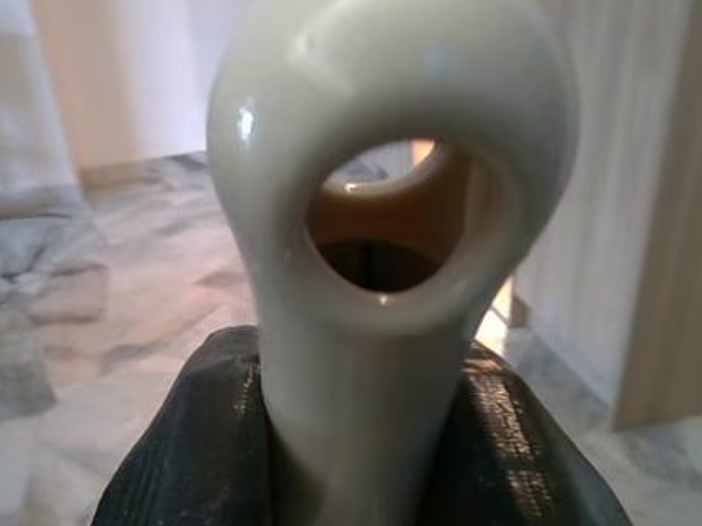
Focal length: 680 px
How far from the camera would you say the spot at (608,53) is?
108.3 centimeters
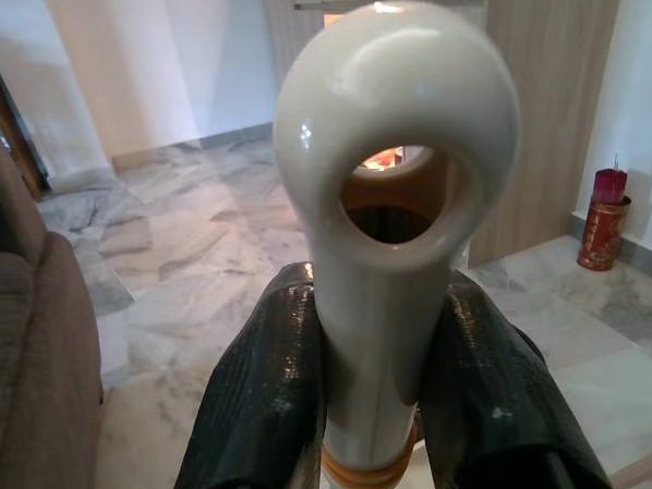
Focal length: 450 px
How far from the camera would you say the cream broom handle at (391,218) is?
6.9 centimeters
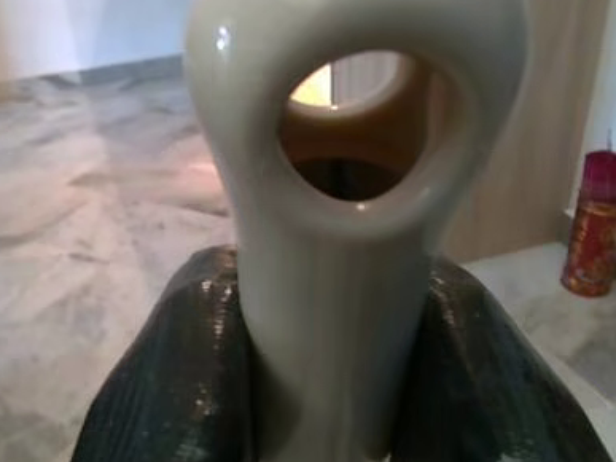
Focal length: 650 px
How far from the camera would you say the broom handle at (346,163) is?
7.0 centimeters
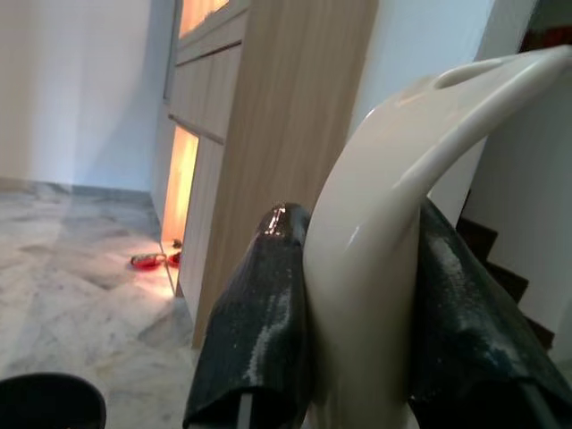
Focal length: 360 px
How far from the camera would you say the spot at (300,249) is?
6.8 centimeters
